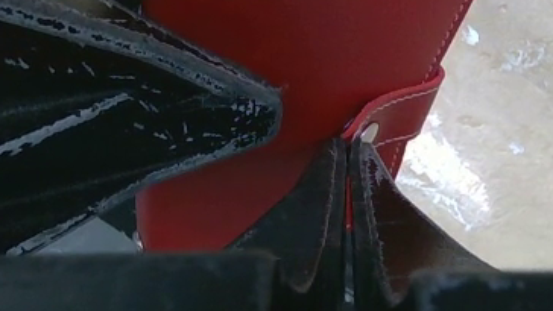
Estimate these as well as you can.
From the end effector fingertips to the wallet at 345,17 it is 4.2 cm.
